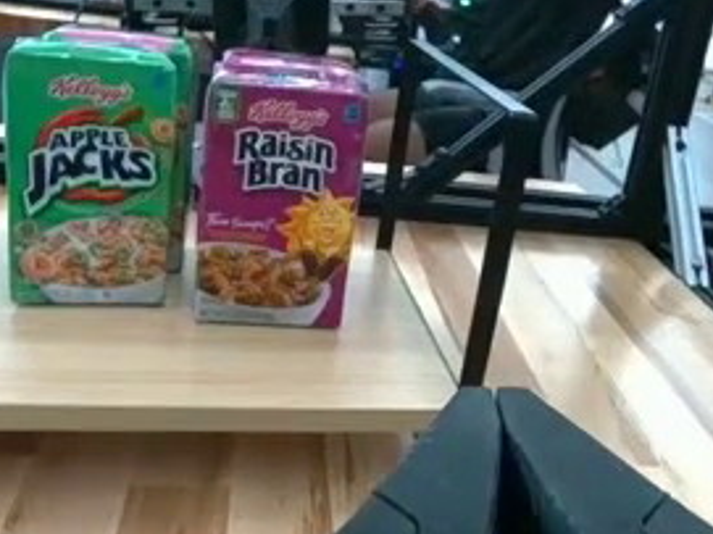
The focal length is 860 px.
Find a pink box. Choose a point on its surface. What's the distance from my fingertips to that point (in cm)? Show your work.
Where the fingertips would meet: at (503, 429), depth ~ 11.0 cm
Pink box: at (288, 117), depth ~ 39.2 cm
Ahead = object depth - fingertip depth = 39.2 - 11.0 = 28.2 cm
Right of the fingertips ~ -7.3 cm
Down from the fingertips ~ -9.4 cm
Distance = sqrt(ahead**2 + right**2 + down**2) = sqrt(28.2**2 + (-7.3)**2 + (-9.4)**2) = 30.6 cm
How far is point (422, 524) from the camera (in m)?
0.068
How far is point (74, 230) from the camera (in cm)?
42.2
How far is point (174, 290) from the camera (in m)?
0.459
